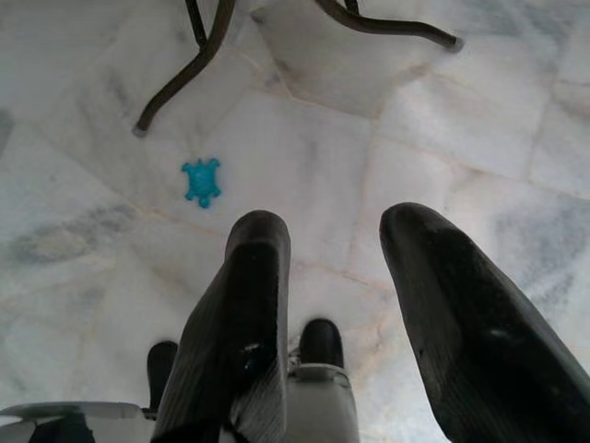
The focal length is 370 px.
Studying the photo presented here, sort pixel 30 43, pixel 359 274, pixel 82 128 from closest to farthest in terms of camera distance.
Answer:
pixel 359 274, pixel 82 128, pixel 30 43

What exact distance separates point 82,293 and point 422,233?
2.362 ft

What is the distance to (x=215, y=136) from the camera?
681 millimetres

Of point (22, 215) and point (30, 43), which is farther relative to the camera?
point (30, 43)

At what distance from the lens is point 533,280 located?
0.613 metres

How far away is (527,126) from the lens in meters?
0.652

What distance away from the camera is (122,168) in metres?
0.687

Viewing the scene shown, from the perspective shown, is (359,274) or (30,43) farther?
(30,43)

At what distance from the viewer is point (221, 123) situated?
68.5 cm

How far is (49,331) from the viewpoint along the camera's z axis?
2.137 ft

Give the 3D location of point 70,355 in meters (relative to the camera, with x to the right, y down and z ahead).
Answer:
(-0.396, 0.242, 0.642)

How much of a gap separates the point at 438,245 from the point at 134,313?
0.670 m

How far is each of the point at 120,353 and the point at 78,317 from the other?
10.1 cm

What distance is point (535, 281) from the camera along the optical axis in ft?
2.010

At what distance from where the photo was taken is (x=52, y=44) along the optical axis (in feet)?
2.683

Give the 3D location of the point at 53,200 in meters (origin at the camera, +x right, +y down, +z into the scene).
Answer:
(-0.459, -0.031, 0.691)

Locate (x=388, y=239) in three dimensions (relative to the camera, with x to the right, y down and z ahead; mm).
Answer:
(24, 6, 96)

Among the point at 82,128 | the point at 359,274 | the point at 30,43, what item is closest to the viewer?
the point at 359,274

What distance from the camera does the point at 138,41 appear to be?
2.537ft

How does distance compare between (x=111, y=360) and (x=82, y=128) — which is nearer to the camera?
(x=111, y=360)

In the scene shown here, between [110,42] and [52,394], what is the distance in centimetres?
69.9

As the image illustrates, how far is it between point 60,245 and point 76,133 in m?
0.222

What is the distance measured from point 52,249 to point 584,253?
36.69 inches
